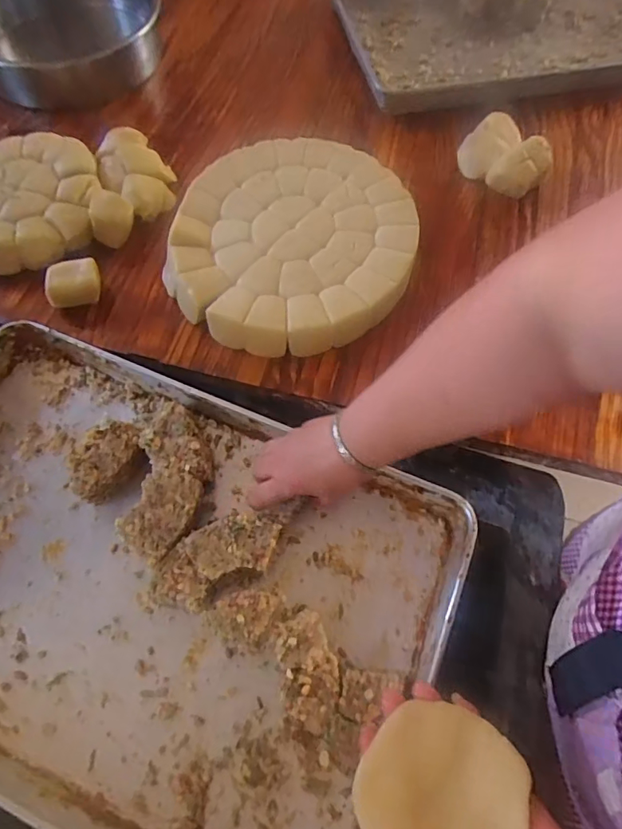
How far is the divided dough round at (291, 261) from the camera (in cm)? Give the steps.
Edge pixels: (167, 247), (418, 247)
Real span ~ 32.4 cm
Apparent span = 418 - 167 = 251 px
Focal length ~ 510 px
Distance from the camera = focal length * real span / apparent span = 510 * 32.4 / 251 = 65.8 cm
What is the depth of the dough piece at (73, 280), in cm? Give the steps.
Edge pixels: (44, 283), (101, 283)
Real span ~ 7.1 cm
Apparent span = 101 - 44 = 57 px
Distance from the camera = focal length * real span / apparent span = 510 * 7.1 / 57 = 63.5 cm
